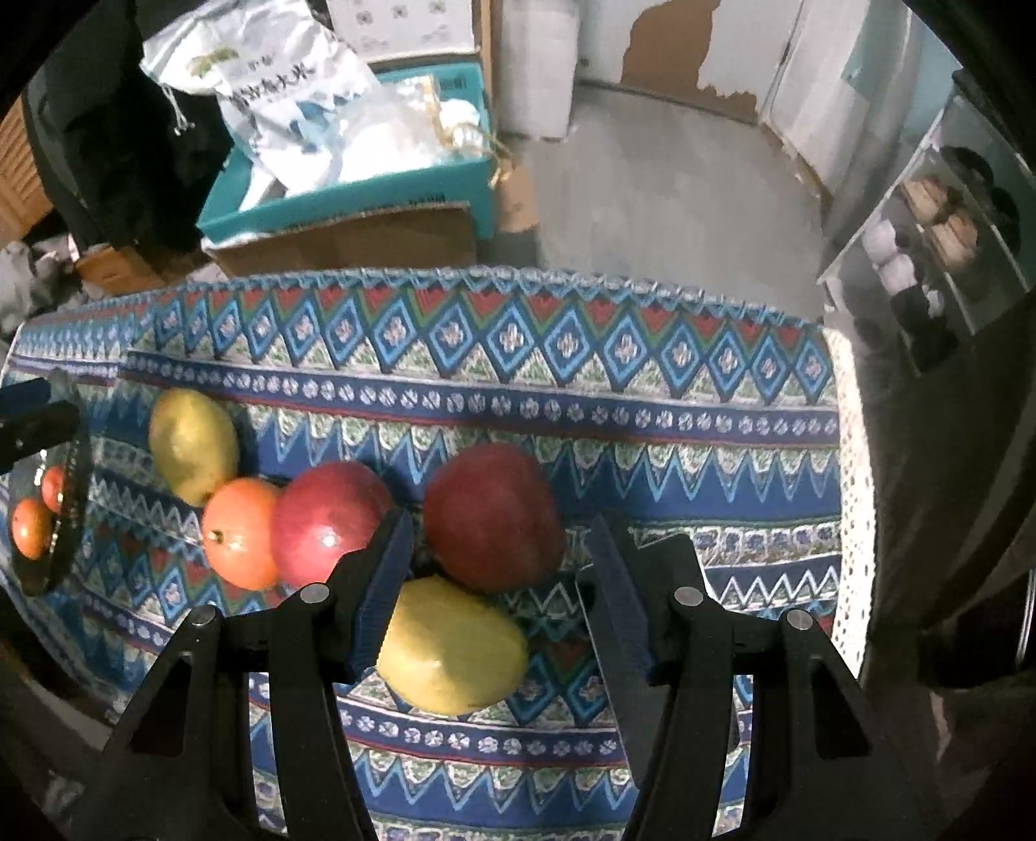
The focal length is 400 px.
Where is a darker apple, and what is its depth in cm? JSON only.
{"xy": [493, 518], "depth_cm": 16.3}
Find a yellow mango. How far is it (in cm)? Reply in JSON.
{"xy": [454, 647], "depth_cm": 15.1}
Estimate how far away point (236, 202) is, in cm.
38.1
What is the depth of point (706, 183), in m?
0.84
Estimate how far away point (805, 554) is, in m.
0.19
